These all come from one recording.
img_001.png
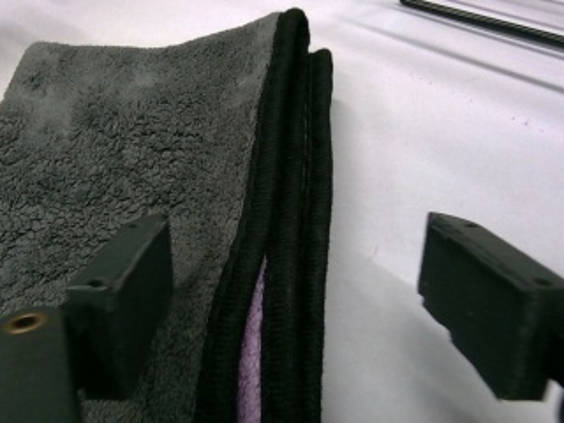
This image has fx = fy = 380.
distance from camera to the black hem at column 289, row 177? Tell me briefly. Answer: Approximately 5.0 inches.
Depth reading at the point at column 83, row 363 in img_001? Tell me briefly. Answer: Its depth is about 2.5 inches.
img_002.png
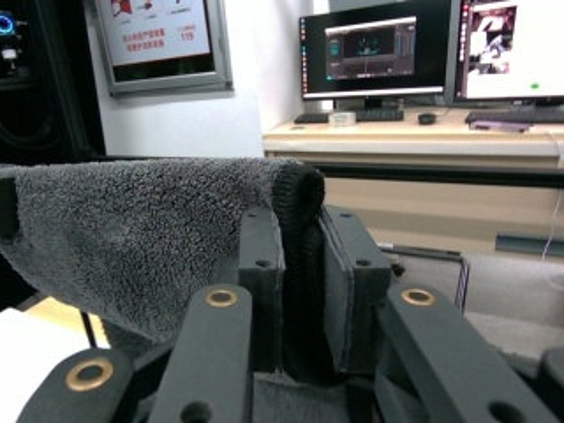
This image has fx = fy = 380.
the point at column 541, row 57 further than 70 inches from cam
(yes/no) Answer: No
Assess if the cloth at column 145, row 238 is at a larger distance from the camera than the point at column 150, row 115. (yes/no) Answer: No
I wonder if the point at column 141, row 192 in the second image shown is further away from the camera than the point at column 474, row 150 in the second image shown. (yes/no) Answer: No
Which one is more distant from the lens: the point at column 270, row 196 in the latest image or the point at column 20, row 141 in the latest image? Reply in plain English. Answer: Farther: the point at column 20, row 141 in the latest image
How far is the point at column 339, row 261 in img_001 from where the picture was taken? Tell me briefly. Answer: That's 5.2 inches.
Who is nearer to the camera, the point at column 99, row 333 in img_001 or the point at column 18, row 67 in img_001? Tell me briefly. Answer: The point at column 99, row 333 in img_001, I think.
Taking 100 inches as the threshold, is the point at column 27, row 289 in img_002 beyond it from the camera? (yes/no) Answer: No
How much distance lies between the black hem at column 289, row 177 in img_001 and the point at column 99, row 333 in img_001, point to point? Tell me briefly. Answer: ~3.1 inches
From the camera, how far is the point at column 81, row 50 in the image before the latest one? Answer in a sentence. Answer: The point at column 81, row 50 in the image before the latest one sits about 7.1 inches away.
